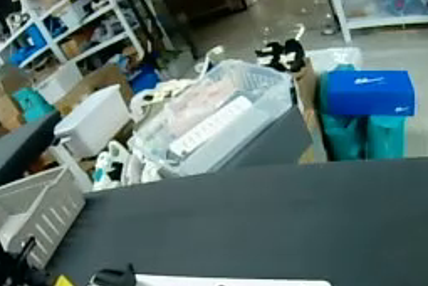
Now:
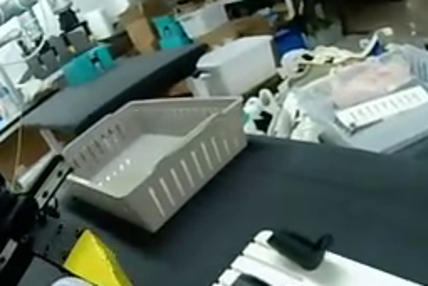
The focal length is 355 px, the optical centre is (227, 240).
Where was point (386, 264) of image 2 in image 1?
[188, 270]
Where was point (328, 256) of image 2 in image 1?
[139, 278]
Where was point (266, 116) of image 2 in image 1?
[117, 166]
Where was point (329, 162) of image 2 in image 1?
[144, 198]
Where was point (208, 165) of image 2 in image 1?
[55, 231]
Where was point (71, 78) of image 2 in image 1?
out of view
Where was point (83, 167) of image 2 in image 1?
out of view
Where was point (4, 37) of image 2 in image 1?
out of view
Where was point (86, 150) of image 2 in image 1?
out of view
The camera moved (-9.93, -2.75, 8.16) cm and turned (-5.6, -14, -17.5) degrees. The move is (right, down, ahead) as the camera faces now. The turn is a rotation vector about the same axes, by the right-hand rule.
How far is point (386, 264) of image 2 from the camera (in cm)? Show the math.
Same point in image 1: (188, 270)
Lens distortion: too large to triangulate
Estimated depth: about 30.6 cm
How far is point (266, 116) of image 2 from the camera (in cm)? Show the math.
Same point in image 1: (117, 166)
Lens distortion: too large to triangulate
Estimated depth: about 100.8 cm
